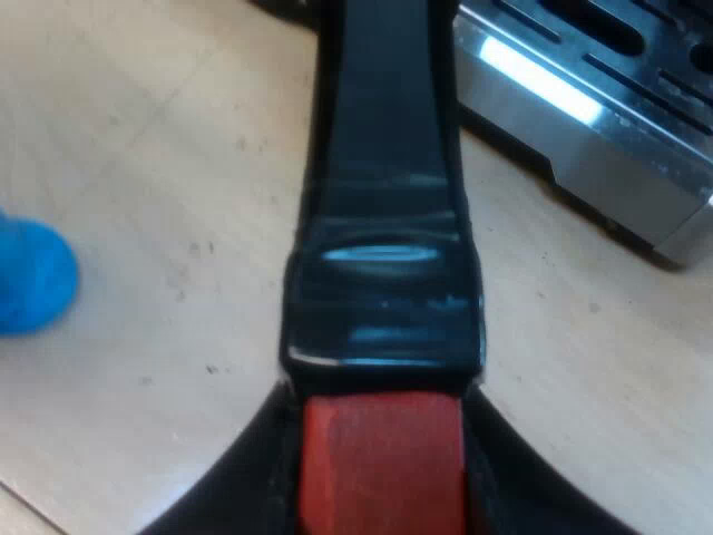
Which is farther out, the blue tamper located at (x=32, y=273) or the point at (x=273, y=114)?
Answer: That's the point at (x=273, y=114).
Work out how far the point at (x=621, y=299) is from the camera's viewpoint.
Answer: Looks like 0.334 metres.
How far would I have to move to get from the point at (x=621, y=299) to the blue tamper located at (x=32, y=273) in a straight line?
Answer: ~0.261 metres
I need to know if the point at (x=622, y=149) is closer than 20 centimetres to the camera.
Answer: No.
